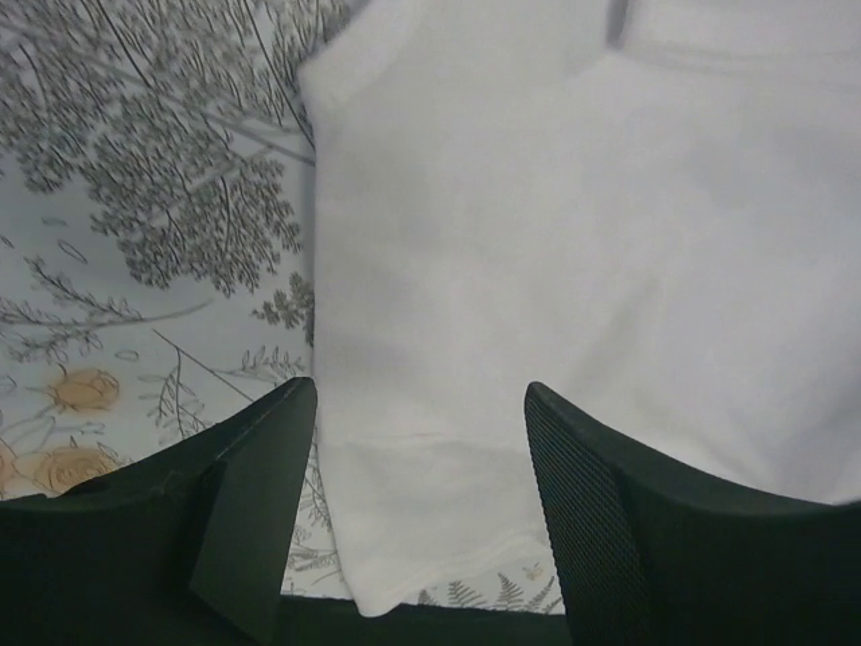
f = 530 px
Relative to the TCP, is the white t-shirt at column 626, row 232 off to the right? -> yes
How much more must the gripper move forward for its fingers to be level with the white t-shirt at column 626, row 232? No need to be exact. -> approx. 78 mm
